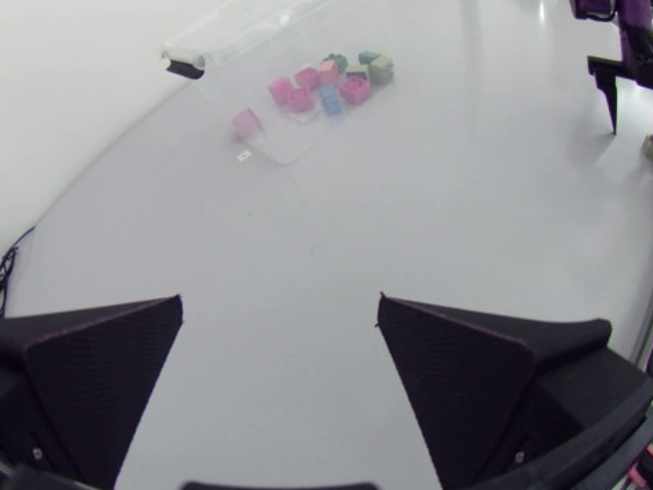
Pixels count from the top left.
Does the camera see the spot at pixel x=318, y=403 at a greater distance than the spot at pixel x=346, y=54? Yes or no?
no
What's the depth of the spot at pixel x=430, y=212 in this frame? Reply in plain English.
Looking through the camera, the spot at pixel x=430, y=212 is about 0.293 m away.
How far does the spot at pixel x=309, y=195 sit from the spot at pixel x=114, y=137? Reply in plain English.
The actual distance between the spot at pixel x=114, y=137 and the spot at pixel x=309, y=195 is close to 0.544 m.
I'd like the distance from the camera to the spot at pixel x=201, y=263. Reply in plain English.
The z-distance from the camera to the spot at pixel x=201, y=263 is 0.328 m.
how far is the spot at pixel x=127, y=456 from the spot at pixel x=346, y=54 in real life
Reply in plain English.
The estimated distance from the spot at pixel x=127, y=456 to the spot at pixel x=346, y=54 is 0.512 m.
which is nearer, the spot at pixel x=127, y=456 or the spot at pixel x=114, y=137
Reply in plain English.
Out of the spot at pixel x=127, y=456 and the spot at pixel x=114, y=137, closest to the camera is the spot at pixel x=127, y=456.
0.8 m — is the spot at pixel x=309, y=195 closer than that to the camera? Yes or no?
yes
